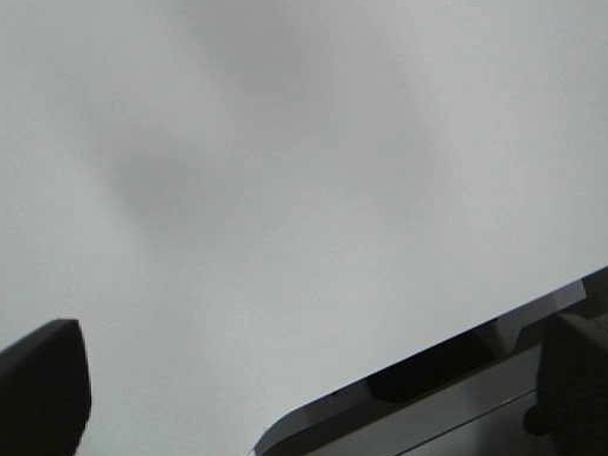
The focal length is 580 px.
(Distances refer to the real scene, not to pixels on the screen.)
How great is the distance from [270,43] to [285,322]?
14.5cm

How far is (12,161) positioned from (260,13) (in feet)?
0.448

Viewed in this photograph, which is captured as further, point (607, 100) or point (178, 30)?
point (607, 100)

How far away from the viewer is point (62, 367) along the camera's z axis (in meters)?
0.110

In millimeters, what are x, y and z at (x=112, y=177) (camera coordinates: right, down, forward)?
(-93, -25, 287)

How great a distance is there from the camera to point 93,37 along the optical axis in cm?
27.4

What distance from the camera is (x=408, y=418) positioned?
1.916 feet

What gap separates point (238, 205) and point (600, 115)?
0.684ft

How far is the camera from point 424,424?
0.584m

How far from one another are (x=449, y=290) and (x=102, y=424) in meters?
0.198

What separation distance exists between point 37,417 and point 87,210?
20.0 centimetres

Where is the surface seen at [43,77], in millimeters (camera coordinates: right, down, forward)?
(-121, -70, 274)

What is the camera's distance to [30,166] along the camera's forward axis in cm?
28.0

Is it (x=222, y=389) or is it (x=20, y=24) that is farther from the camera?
(x=222, y=389)

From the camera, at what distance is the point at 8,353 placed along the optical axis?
10.2 centimetres

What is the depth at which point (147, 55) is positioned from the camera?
11.00 inches

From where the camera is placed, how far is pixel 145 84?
0.282 meters

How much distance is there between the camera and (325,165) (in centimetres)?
30.4

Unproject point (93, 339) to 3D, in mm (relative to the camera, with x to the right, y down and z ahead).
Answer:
(-106, 56, 301)

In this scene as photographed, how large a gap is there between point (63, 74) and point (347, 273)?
0.172 m

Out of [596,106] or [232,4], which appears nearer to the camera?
[232,4]
